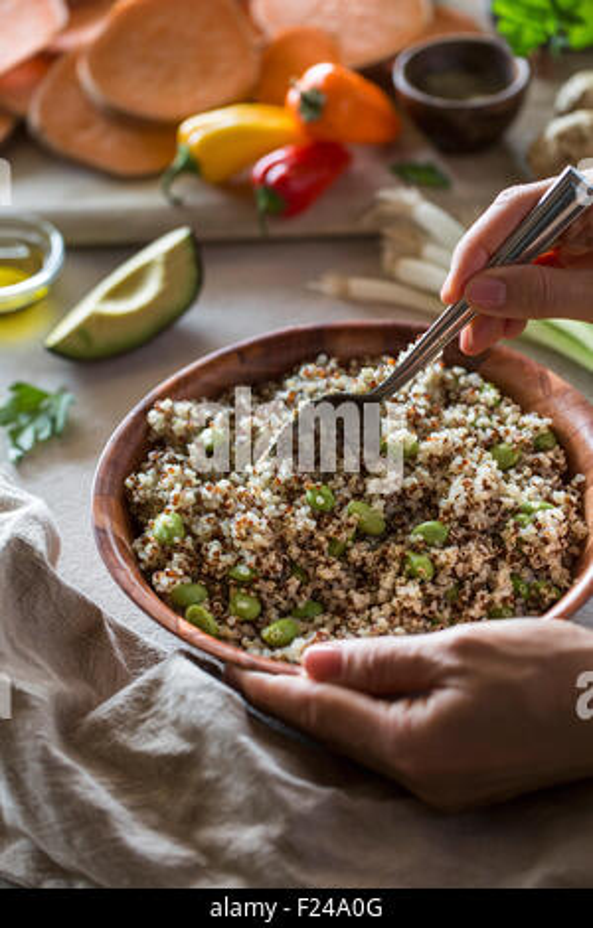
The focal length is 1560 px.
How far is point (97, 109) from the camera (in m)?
1.017
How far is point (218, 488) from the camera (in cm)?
74.5
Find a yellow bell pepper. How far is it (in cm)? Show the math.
Position in the image: (230, 141)
Edges: (163, 176), (291, 115)
Size in the image = √((291 - 163)² + (176 - 115)²) = 142 px
Actual size ≈ 8.9 cm
Distance from the camera = focal length · actual size / size in the image = 1560 · 8.9 / 142 = 97.8 cm
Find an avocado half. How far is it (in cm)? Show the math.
Position in the image: (133, 301)
Edges: (62, 356), (198, 249)
Size in the image = √((198 - 62)² + (356 - 249)²) = 173 px
Actual size ≈ 10.0 cm
Distance from the camera = focal length · actual size / size in the image = 1560 · 10.0 / 173 = 90.2 cm
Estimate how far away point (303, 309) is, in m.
0.945
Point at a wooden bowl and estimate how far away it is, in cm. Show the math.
Position in the image: (461, 111)
Edges: (394, 83), (524, 95)
Size in the image = √((524 - 394)² + (95 - 83)²) = 131 px
Actual size ≈ 8.3 cm
Distance from the camera = focal length · actual size / size in the image = 1560 · 8.3 / 131 = 98.8 cm
